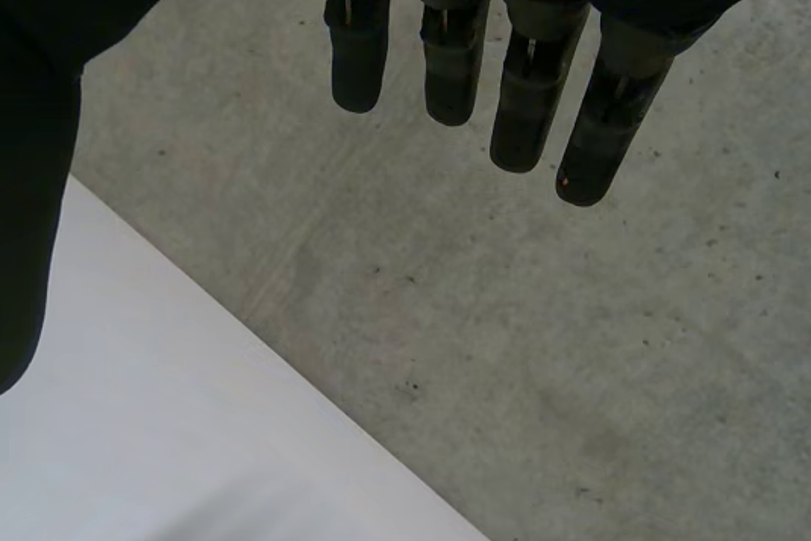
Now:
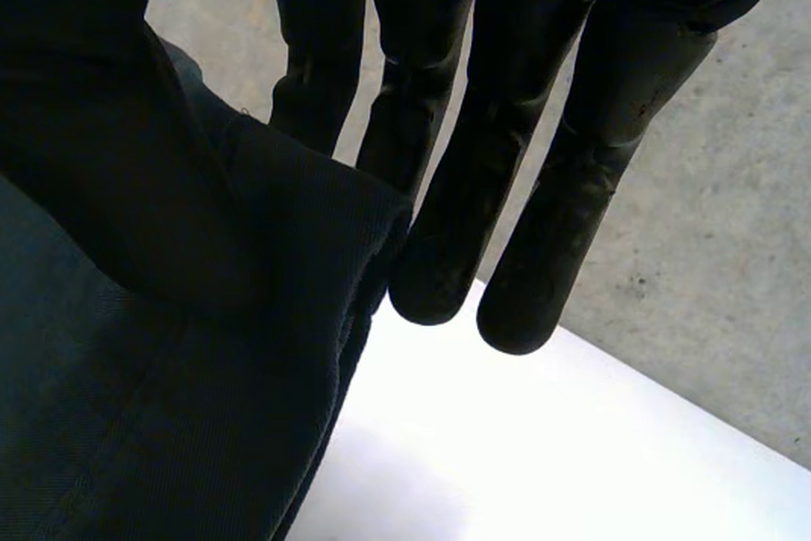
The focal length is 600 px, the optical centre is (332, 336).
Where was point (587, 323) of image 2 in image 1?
[368, 416]
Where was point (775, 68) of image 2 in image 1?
[527, 235]
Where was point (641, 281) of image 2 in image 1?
[415, 386]
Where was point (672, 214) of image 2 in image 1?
[443, 334]
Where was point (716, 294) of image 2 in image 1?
[469, 408]
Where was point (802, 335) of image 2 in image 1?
[527, 453]
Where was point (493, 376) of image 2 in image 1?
[260, 457]
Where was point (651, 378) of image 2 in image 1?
[412, 471]
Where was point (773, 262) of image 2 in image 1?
[512, 389]
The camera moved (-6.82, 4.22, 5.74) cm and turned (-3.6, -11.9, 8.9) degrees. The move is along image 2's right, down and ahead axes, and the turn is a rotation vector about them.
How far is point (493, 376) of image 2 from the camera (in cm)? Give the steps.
Match in image 1: (260, 457)
Lens distortion: small
Without the rotation = (260, 457) rotated by (3.6, 11.9, -8.9) degrees = (401, 418)
Shift in x = 401 - 493 = -92 px
Pixels from centre = 401 - 332 = 69 px
Depth = (focal length × move right - pixels from centre × move ahead) / shift = (600 × (-6.82) - 69 × 5.74) / (-92) = (-4092 - 396.06) / (-92) = -4488.06 / (-92) = 48.8 cm
